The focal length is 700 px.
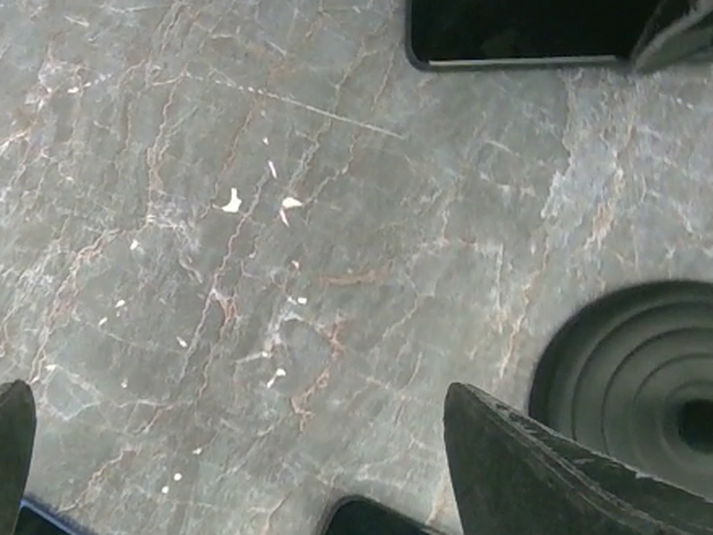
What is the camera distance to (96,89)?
1.014 ft

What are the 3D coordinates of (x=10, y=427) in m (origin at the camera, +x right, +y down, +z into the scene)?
(-0.066, 0.030, 0.123)

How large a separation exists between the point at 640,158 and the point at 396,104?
103 millimetres

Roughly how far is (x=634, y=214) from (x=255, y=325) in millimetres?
162

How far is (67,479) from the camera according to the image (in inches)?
10.85

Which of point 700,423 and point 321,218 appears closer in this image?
point 700,423

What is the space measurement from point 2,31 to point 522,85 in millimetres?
236

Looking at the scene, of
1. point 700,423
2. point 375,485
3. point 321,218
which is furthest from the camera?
point 321,218

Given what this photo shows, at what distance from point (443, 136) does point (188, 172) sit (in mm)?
110

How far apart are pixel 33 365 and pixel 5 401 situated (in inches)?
7.05

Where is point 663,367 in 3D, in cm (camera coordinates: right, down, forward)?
(11.3, 3.8, 27.9)

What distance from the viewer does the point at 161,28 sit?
31.6 centimetres

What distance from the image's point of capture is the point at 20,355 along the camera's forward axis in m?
0.284

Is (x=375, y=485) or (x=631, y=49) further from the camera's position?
(x=631, y=49)

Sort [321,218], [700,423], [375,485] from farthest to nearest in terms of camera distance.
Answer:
[321,218]
[375,485]
[700,423]

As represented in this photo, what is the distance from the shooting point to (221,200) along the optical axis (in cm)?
30.2

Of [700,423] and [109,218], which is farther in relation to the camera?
[109,218]

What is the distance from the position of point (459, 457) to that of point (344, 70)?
217 millimetres

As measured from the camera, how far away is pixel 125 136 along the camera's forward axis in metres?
0.305

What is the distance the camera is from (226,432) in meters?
0.283

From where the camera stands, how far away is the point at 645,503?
0.089 meters

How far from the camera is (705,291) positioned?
0.289m

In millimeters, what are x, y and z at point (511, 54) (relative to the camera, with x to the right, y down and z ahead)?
(63, -89, 314)
